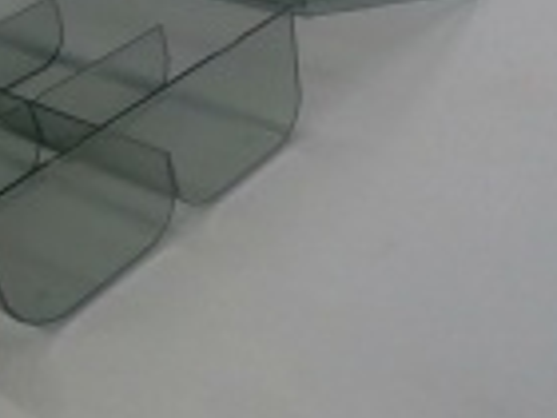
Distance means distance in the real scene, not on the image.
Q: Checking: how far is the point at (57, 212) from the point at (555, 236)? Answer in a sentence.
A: The direct distance between the point at (57, 212) and the point at (555, 236) works out to 13.4 centimetres.
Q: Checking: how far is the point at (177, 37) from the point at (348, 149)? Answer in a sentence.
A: The direct distance between the point at (177, 37) and the point at (348, 149) works out to 7.7 centimetres.
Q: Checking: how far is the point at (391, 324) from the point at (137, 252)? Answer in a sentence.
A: The direct distance between the point at (391, 324) and the point at (137, 252) works out to 7.8 centimetres.
